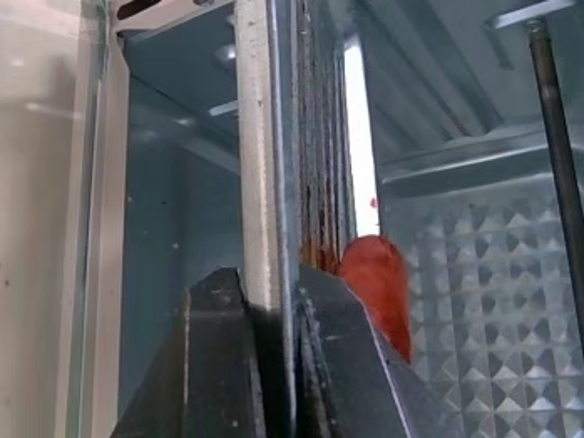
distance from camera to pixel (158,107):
27.3 centimetres
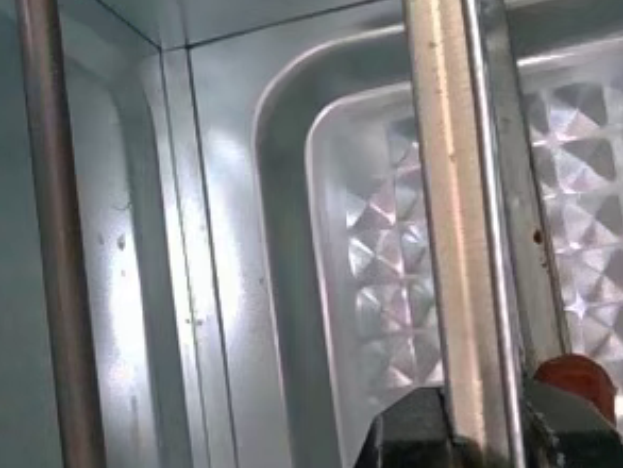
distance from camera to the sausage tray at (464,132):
8.0 centimetres
